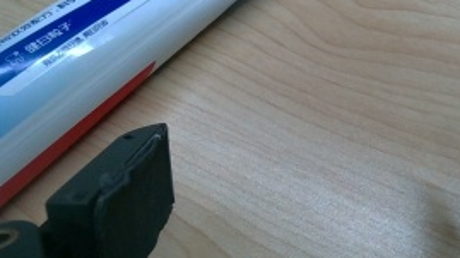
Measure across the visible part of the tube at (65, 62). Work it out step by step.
Actual size ≈ 3.8 cm
Opposite edges: (28, 19), (107, 111)
Size in the image = √((107 − 28)² + (111 − 19)²) = 121 px
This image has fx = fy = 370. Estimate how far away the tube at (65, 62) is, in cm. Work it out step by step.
Depth = focal length × actual size ÷ size in the image = 370 × 3.8 ÷ 121 = 11.6 cm
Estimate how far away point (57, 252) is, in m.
0.061
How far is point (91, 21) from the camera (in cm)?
12.2
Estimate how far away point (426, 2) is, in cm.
15.6
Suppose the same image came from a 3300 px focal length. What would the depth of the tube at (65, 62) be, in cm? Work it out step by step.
Depth = focal length × actual size ÷ size in the image = 3300 × 3.8 ÷ 121 = 103.6 cm
